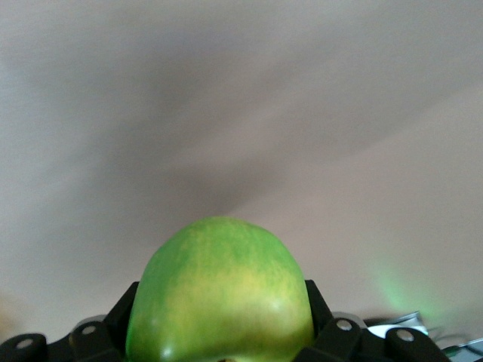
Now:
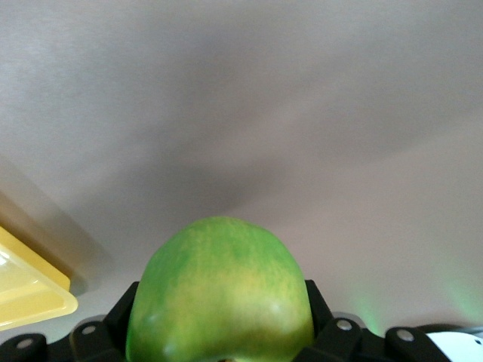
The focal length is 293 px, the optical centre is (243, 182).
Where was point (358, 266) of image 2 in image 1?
hidden
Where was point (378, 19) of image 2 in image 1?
[213, 65]
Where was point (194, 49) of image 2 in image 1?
[41, 108]
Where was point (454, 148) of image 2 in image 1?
[326, 168]
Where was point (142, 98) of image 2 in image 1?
[4, 156]
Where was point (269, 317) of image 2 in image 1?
moved
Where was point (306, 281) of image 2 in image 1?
on the gripper
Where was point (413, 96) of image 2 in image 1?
[270, 127]
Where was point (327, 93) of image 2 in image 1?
[187, 133]
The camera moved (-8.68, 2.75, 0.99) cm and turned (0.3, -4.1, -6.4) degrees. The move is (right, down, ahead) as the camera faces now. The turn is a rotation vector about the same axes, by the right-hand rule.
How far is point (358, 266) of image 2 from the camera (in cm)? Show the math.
Same point in image 1: hidden, so can't triangulate
Depth by eye ≈ 35.1 cm
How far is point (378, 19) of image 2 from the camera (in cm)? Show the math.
Same point in image 1: (213, 65)
Lens distortion: small
With the camera's turn undone = (213, 65) rotated by (-0.3, 4.1, 6.4) degrees = (247, 66)
Disparity in x = 247 - 378 = -131 px
Pixels from centre = 247 - 243 = 4 px
Depth = (focal length × move right - pixels from centre × move ahead) / disparity = (293 × (-8.68) - 4 × 0.99) / (-131) = (-2543.24 - 3.96) / (-131) = -2547.2 / (-131) = 19.4 cm
